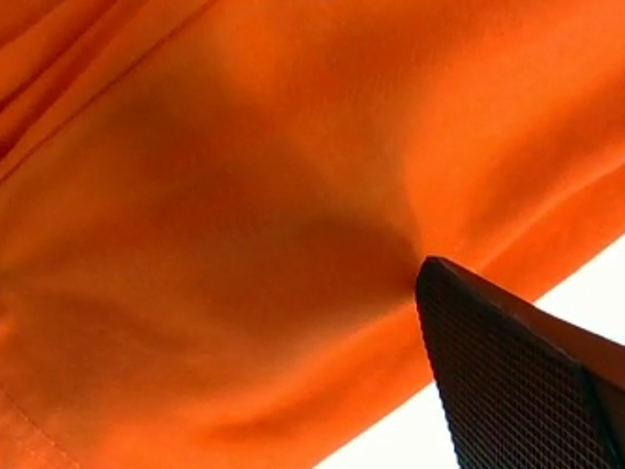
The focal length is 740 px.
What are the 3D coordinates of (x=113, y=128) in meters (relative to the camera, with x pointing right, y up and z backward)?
(-0.035, 0.019, -0.127)

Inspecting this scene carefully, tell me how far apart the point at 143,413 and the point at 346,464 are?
0.211 feet

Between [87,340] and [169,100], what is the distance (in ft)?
0.180

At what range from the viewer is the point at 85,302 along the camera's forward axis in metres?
0.144

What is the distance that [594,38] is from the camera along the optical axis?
0.144 m

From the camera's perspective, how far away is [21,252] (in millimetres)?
134

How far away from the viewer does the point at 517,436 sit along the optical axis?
0.113m

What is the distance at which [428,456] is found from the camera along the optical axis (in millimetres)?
207

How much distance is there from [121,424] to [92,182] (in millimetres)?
60

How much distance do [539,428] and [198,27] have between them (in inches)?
3.18

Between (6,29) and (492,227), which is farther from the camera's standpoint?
(492,227)

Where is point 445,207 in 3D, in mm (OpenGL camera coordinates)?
(26, 6, -153)

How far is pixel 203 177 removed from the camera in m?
0.138

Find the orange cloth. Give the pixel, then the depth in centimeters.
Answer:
(233, 109), 13.3 centimeters

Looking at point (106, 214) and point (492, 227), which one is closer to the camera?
point (106, 214)

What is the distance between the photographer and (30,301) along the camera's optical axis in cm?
14.2

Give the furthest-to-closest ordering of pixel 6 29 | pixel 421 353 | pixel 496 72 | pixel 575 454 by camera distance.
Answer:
pixel 421 353, pixel 496 72, pixel 6 29, pixel 575 454

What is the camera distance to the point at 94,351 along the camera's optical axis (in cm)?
15.1
